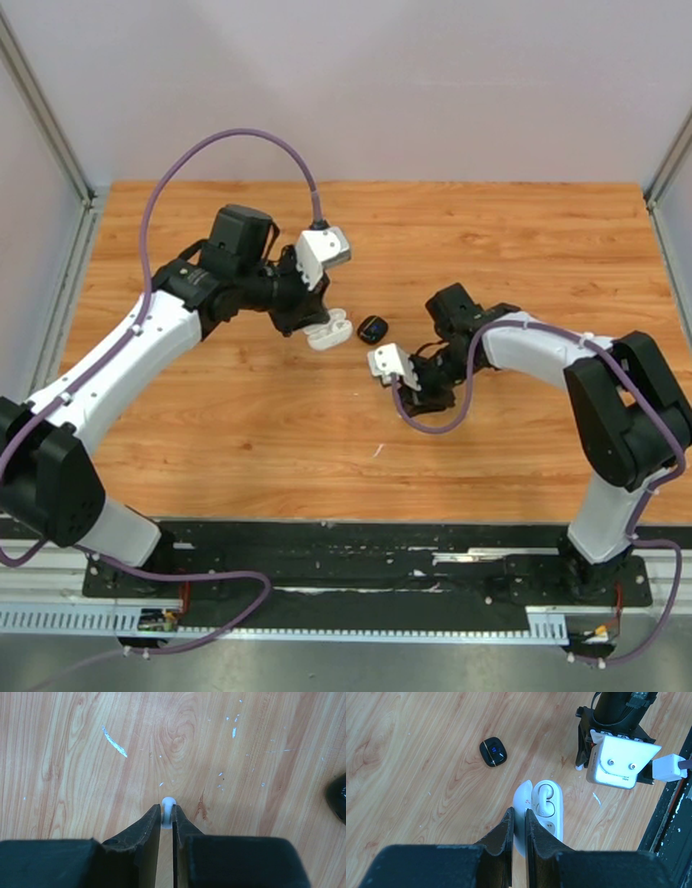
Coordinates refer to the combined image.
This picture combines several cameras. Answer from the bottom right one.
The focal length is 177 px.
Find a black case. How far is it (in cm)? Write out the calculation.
Location: (493, 752)
Endpoints: (486, 739), (499, 765)
Apparent size = √((499 − 486)² + (765 − 739)²) = 29 px
Actual size ≈ 5.4 cm
Depth = focal length × actual size / apparent size = 177 × 5.4 / 29 = 33.0 cm
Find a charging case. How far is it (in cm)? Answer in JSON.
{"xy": [556, 814], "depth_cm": 14.6}
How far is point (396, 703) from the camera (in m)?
0.348
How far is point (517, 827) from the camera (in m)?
0.137
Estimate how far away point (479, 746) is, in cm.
34.6
